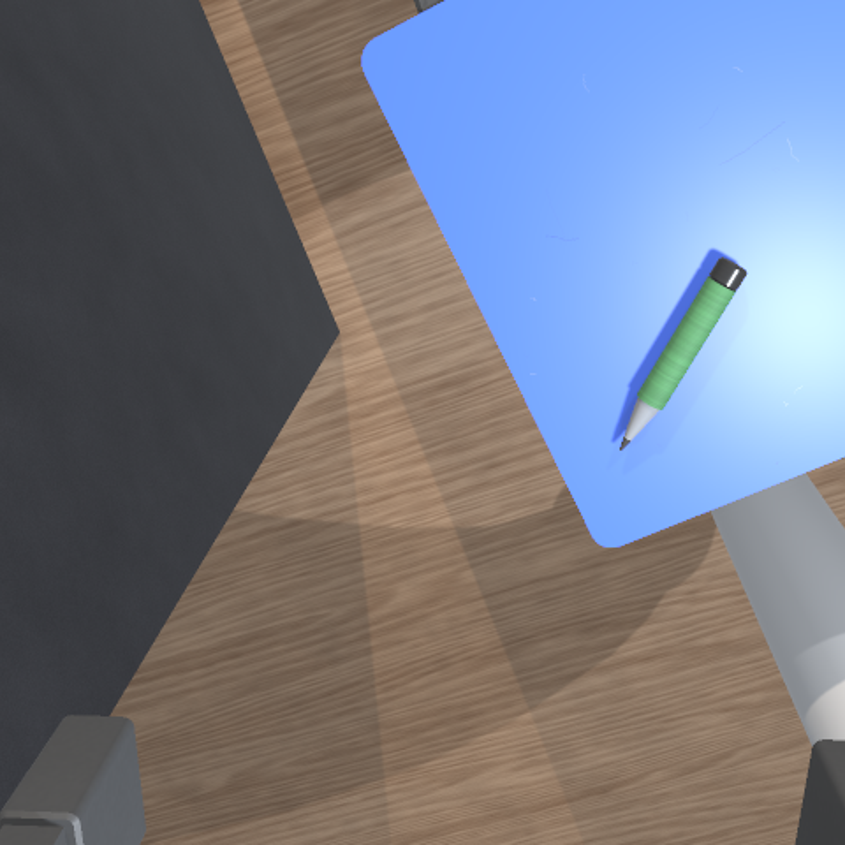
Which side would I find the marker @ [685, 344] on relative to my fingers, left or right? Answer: Right.
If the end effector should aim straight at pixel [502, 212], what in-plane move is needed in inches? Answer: Right 0.2 in and up 1.4 in.
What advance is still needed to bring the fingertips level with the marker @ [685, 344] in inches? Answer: Approx. 10.5 in.
